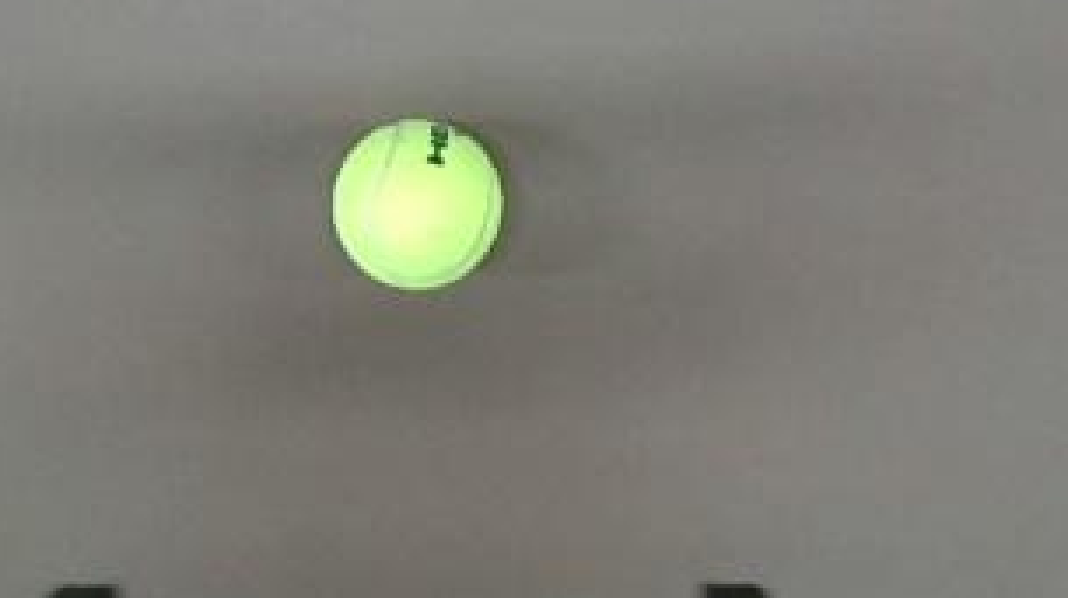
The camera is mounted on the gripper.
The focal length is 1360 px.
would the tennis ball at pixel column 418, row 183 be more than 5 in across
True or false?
false
